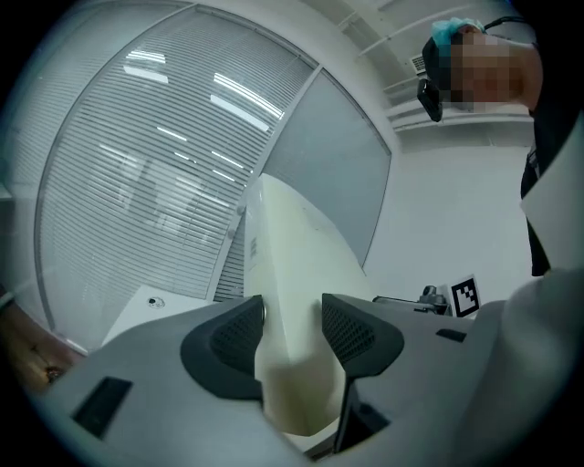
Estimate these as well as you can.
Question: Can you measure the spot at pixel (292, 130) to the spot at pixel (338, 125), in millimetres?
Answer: 411 mm.

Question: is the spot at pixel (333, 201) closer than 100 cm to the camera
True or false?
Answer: True.

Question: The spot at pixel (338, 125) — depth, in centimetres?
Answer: 79.1 cm.

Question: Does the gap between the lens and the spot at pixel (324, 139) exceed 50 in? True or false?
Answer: False.

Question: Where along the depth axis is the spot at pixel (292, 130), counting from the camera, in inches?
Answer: 25.0 in.

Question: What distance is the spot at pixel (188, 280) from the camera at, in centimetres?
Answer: 48.7 cm.

